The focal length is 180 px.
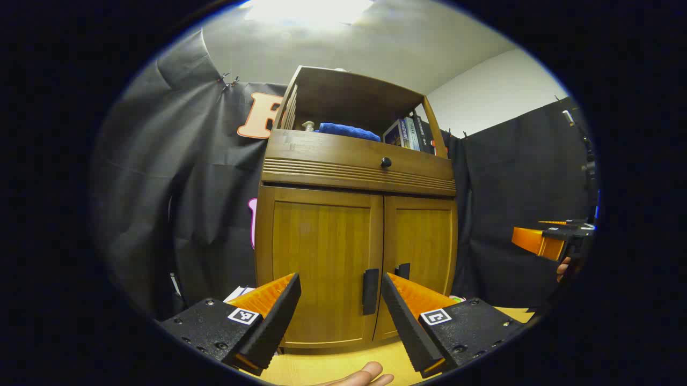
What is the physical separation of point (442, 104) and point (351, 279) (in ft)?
6.96

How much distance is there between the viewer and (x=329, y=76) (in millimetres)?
517

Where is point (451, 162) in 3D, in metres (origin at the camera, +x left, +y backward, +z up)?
(-0.353, -0.469, 0.121)

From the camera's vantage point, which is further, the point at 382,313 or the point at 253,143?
the point at 253,143

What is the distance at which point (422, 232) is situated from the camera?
399 mm

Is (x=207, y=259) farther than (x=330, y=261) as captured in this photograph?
Yes

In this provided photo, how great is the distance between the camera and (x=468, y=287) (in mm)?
737

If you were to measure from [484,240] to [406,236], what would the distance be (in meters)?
0.88

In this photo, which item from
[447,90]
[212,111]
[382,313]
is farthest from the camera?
[447,90]

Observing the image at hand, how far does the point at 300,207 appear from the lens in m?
0.33

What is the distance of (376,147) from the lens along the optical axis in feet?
1.32

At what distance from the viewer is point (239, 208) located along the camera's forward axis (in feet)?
1.99

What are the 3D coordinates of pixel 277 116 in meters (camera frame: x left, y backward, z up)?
(0.166, -0.370, 0.229)

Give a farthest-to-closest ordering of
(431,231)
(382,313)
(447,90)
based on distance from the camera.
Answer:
(447,90), (431,231), (382,313)

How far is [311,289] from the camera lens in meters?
0.30

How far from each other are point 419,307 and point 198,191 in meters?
0.73

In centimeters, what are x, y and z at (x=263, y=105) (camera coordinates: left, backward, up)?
(39.2, -67.7, 50.9)

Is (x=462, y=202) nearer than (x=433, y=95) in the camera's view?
Yes

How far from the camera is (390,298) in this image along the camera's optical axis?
0.350 feet

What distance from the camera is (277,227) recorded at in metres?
0.31

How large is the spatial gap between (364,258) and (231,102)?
3.146 ft

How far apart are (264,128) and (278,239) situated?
0.62m

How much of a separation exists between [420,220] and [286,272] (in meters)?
0.34
